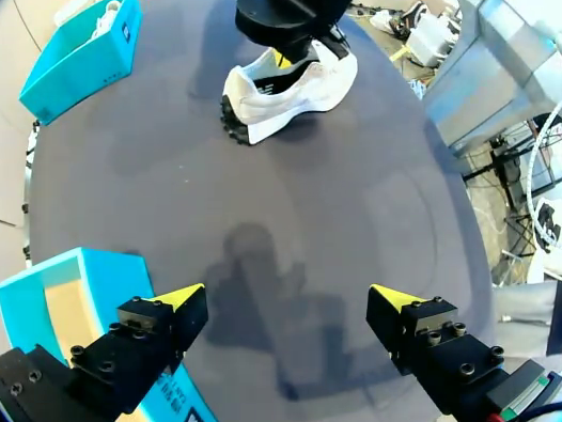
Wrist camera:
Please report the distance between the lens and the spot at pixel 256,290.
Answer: ~30.1 cm
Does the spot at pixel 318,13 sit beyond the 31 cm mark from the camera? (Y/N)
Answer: N
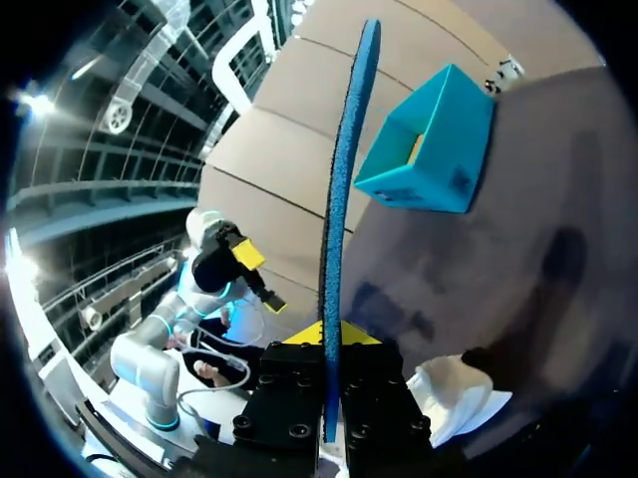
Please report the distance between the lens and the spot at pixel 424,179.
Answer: ~30.0 cm
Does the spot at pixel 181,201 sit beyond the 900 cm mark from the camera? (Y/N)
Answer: N
